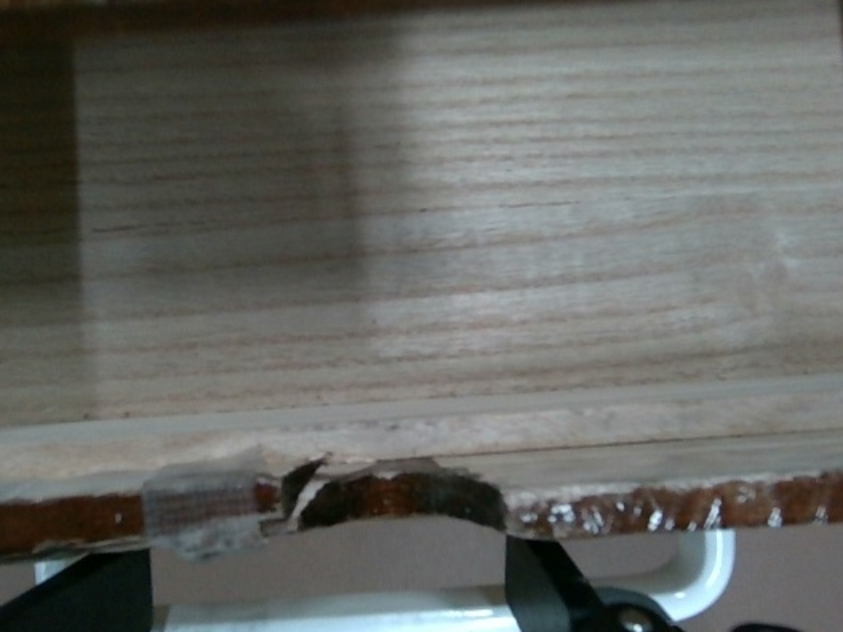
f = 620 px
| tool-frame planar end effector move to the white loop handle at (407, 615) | Right by 2cm; down by 4cm. |
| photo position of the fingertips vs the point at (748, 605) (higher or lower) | Higher. |
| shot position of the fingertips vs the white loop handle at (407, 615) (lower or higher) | Higher. |
